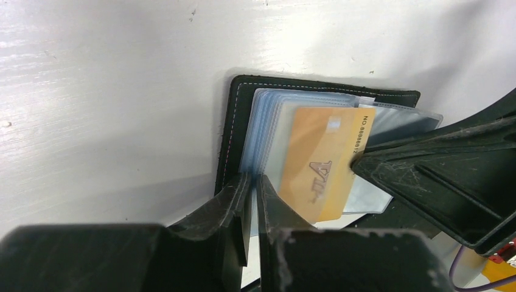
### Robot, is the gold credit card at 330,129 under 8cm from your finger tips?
Yes.

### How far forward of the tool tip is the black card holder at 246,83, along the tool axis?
1.1in.

